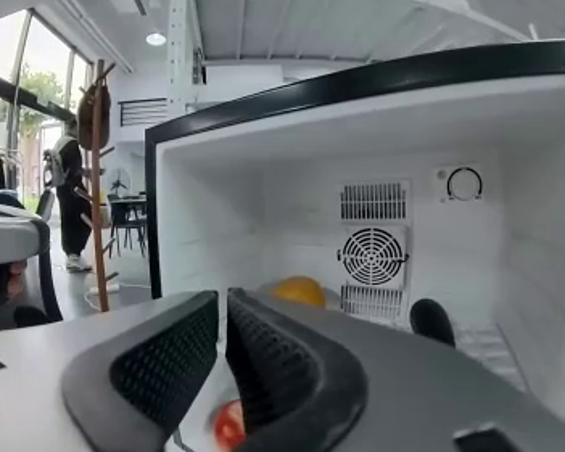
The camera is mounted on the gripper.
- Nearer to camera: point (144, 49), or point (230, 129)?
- Point (230, 129).
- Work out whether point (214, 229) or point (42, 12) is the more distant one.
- Point (42, 12).
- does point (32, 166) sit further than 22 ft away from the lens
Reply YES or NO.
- NO.
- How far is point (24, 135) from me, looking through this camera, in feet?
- 8.1 ft.
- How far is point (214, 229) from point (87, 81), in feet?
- 21.8 ft.
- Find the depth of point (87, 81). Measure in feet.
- 12.8 ft.
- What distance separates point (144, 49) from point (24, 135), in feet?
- 11.7 ft.
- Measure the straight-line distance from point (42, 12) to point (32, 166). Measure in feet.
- 9.7 ft.
